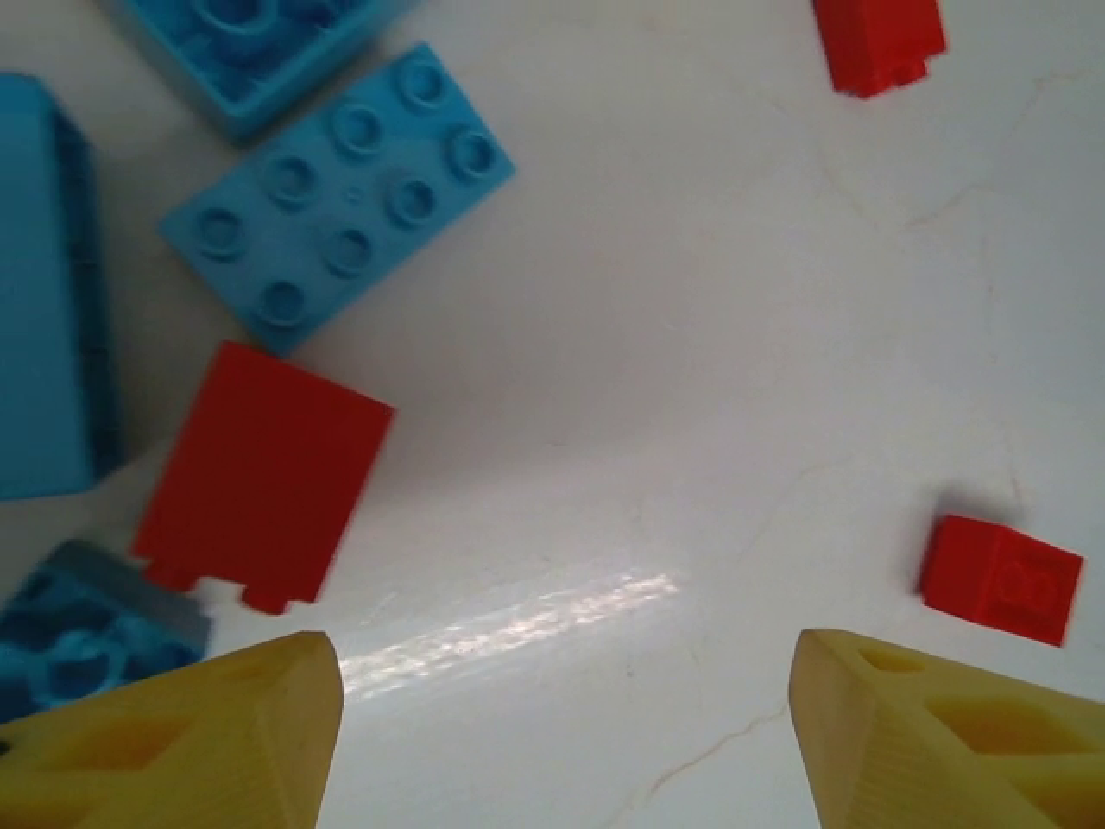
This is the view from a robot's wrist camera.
Edge to edge, the red block spans 1.2 in.
Relative to the camera, the red block sits at a depth of 4.6 in.
